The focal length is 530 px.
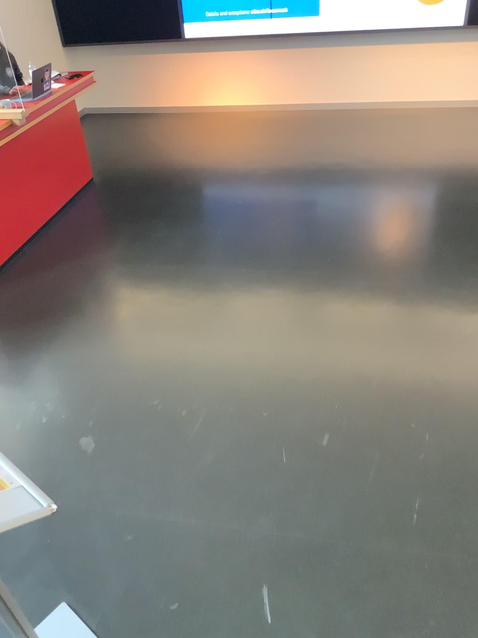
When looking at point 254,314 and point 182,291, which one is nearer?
point 254,314

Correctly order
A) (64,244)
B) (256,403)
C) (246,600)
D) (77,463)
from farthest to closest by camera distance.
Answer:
(64,244) → (256,403) → (77,463) → (246,600)

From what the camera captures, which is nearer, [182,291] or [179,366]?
[179,366]

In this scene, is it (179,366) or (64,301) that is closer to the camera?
(179,366)

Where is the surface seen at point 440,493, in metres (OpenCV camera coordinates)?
(0.83, 0.74, 2.15)

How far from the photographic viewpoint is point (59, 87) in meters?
4.51

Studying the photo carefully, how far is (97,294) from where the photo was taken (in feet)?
11.6

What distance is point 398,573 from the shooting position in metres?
1.91

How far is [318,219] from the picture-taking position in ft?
14.0

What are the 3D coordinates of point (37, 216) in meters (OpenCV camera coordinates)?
(-1.62, -0.77, 4.26)

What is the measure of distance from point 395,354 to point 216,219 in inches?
81.7

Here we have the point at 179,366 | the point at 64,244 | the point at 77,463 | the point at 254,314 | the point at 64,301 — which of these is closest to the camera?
the point at 77,463

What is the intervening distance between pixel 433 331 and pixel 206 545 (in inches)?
68.9

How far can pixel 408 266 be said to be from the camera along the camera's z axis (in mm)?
3564

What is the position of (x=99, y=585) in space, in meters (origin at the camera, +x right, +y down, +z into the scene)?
(-0.51, 1.00, 1.93)

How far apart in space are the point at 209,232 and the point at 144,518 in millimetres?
2529

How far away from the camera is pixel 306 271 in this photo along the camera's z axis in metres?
3.61

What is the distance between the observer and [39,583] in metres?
1.95

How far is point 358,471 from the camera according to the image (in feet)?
7.43

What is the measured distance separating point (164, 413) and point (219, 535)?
725 mm

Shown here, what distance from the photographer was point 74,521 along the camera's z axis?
216 cm

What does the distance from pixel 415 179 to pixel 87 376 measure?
11.4 ft

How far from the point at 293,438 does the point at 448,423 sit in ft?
2.35
